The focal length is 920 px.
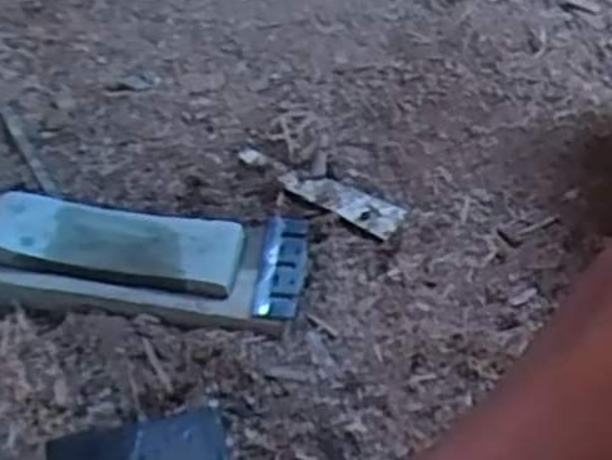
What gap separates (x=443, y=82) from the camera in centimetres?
76.2

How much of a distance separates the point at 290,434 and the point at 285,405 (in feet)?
0.061

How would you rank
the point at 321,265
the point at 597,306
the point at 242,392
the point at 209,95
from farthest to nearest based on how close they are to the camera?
1. the point at 209,95
2. the point at 321,265
3. the point at 242,392
4. the point at 597,306

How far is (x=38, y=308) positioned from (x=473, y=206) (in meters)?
0.316

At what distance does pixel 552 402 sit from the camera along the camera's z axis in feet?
1.098

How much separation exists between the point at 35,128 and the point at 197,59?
158mm

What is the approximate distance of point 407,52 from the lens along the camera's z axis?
31.46 inches

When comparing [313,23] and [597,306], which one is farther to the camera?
[313,23]

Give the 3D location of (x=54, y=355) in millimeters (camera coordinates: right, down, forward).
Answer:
(-164, 82, 593)

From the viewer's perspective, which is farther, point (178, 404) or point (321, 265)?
point (321, 265)

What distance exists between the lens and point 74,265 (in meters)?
0.608

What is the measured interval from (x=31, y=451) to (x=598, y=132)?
0.472m

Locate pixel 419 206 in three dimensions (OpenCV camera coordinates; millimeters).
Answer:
(83, -17, 670)

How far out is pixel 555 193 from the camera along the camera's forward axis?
670 mm

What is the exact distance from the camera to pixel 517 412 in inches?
13.35

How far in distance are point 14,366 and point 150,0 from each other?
1.442 feet

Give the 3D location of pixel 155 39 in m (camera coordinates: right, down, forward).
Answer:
(-0.141, -0.179, 0.853)

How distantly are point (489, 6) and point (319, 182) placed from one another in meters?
0.269

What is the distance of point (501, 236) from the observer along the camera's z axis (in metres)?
0.651

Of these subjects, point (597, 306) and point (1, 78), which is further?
point (1, 78)

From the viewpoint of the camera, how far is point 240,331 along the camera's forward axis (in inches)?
22.90

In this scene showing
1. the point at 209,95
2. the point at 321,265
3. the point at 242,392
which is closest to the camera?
the point at 242,392

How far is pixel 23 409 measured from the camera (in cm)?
57.1
